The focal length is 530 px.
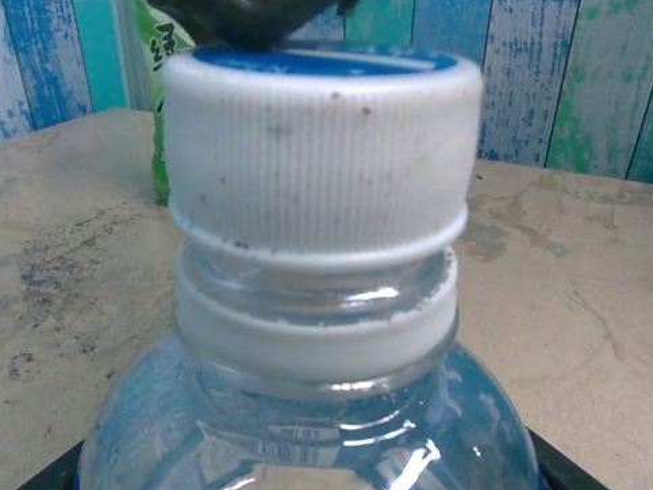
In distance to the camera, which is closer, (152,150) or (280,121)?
(280,121)

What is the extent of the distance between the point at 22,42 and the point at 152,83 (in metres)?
0.330

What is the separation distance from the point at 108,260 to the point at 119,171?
18.3cm

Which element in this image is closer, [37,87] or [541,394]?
[541,394]

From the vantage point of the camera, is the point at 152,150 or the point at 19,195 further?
the point at 152,150

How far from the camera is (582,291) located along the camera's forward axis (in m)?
0.328

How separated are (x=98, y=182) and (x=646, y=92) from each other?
1.744 ft

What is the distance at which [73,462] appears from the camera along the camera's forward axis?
7.3 centimetres

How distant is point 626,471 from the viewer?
0.682 feet

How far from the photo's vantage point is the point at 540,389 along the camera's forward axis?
24.9 centimetres

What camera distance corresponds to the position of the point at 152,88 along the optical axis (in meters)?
0.392

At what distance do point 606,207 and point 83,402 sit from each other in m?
0.418

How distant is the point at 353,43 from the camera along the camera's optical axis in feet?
2.048

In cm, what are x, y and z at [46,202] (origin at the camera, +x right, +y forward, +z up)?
(-23.4, 43.0, 3.6)

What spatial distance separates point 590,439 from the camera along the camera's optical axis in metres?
0.222

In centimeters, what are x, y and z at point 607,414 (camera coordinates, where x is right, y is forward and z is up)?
(12.4, 23.5, -7.5)

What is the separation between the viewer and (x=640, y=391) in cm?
24.9

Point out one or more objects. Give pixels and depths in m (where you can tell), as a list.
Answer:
- blue-and-white cap [317,149]: 0.037 m
- short clear bottle [303,474]
